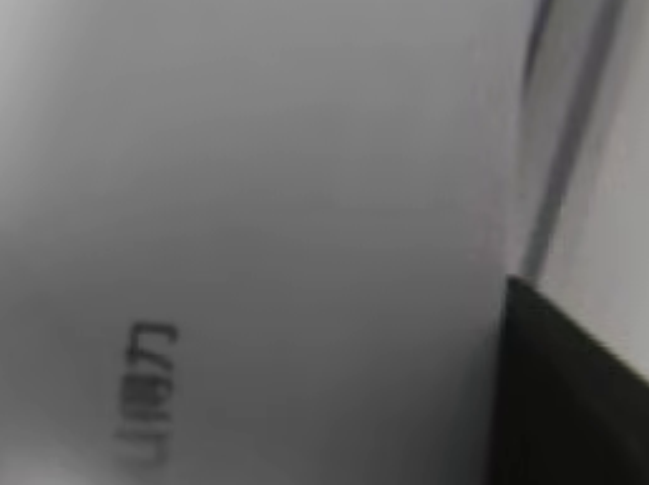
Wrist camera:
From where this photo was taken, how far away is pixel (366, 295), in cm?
Depth: 10.8 cm.
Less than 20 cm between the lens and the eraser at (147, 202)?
Yep.
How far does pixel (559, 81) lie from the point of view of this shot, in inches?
It's roughly 9.6 in from the lens.
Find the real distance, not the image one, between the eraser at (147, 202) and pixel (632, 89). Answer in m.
0.164 m or so.
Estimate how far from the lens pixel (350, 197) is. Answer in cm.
The camera is 10.6 cm from pixel (350, 197).
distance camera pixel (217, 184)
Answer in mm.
104 mm or so.
